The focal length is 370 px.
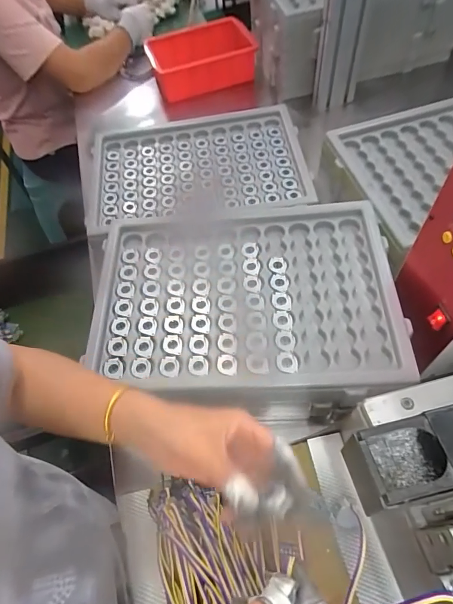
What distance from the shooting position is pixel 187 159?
754 mm

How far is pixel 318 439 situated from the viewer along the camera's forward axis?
411mm

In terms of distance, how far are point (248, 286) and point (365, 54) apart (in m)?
0.682

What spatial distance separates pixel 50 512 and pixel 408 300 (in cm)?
44.1

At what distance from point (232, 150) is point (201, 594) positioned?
2.393ft

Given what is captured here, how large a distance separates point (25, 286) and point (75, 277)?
0.141m

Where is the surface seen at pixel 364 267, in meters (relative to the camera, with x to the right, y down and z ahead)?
(0.190, -0.045, 0.519)

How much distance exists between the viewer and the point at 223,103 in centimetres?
102.0

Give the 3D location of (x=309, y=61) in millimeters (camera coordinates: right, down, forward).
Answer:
(188, -544, 908)

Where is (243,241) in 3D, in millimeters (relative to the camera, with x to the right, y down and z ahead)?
(24, -86, 556)

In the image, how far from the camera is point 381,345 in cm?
45.1

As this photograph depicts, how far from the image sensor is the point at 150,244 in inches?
22.15

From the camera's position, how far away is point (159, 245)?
560 millimetres

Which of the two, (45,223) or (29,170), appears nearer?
(29,170)

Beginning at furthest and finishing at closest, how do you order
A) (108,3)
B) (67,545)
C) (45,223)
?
(45,223), (108,3), (67,545)

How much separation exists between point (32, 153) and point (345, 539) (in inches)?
54.05

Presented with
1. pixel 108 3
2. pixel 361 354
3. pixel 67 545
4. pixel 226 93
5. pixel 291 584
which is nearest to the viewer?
pixel 291 584

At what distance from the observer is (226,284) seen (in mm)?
514

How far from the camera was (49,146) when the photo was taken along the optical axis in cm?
120.3

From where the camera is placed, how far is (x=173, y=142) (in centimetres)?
78.1

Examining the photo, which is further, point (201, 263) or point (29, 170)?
point (29, 170)

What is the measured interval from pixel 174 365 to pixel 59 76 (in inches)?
36.65
